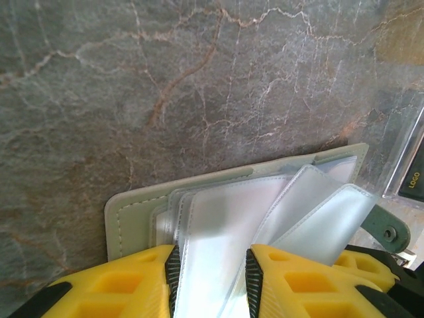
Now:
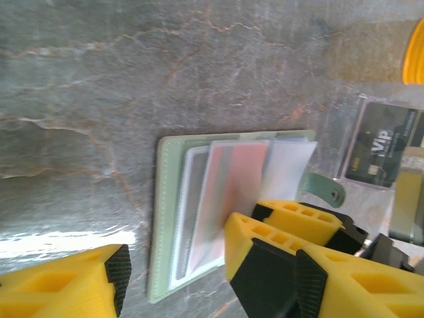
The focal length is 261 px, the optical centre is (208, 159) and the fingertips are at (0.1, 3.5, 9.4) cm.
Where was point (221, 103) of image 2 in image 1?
[243, 136]
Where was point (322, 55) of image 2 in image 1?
[393, 46]
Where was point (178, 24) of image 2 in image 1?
[166, 20]
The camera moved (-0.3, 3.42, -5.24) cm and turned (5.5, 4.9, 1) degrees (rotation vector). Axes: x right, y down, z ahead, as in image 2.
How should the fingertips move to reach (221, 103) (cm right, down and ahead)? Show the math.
In image 1: (243, 136)
Lens distortion: small
With the camera's turn undone = (243, 136) rotated by (-5.5, -4.9, -1) degrees = (220, 161)
Parallax in y = 161 - 103 = 58 px
Pixels from centre = 161 - 159 = 2 px
Depth = (focal length × move down - pixels from centre × move ahead) / parallax = (261 × 3.42 - 2 × (-5.24)) / 58 = (892.62 - (-10.48)) / 58 = 903.1 / 58 = 15.6 cm
Right of the camera = (x - centre x) × depth / focal length = (221 - 208) × 15.6 / 261 = 0.8 cm
Down from the camera = (y - centre y) × depth / focal length = (103 - 159) × 15.6 / 261 = -3.3 cm
Offset = (right, down, depth) - fingertips = (0.8, -3.3, 15.6) - (0.1, 3.5, 9.4) = (0.7, -6.8, 6.2) cm
If I closed now, would that point be between the fingertips? no
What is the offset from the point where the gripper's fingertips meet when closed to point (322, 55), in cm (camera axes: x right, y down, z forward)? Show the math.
In image 1: (393, 46)
Lens distortion: small
With the camera's turn undone = (393, 46) rotated by (-5.5, -4.9, -1) degrees = (354, 77)
Parallax in x = 354 - 322 = 32 px
Pixels from centre = 354 - 208 = 146 px
Depth = (focal length × move right - pixels from centre × move ahead) / parallax = (261 × (-0.3) - 146 × (-5.24)) / 32 = (-78.3 - (-765.04)) / 32 = 686.74 / 32 = 21.5 cm
Right of the camera = (x - centre x) × depth / focal length = (322 - 208) × 21.5 / 261 = 9.4 cm
Down from the camera = (y - centre y) × depth / focal length = (55 - 159) × 21.5 / 261 = -8.6 cm
Offset = (right, down, depth) - fingertips = (9.4, -8.6, 21.5) - (0.1, 3.5, 9.4) = (9.3, -12.1, 12.1) cm
If I closed now, would that point be between the fingertips? no
